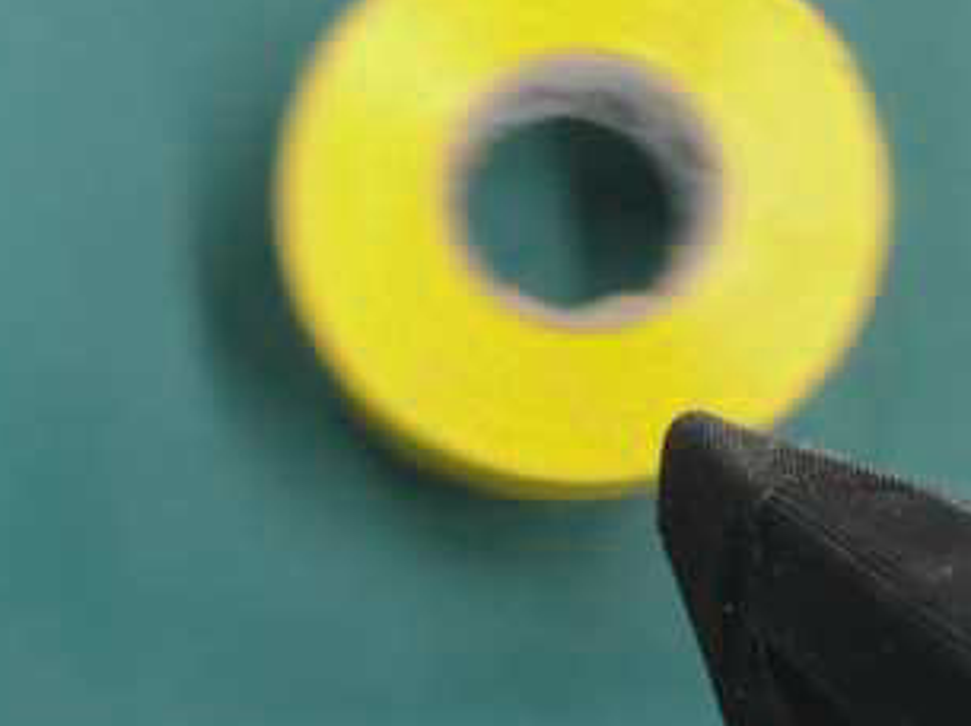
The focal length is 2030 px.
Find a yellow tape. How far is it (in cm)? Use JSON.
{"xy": [628, 23], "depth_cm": 25.8}
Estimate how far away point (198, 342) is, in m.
0.269
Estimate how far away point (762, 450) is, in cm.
14.7
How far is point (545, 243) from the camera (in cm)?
27.1
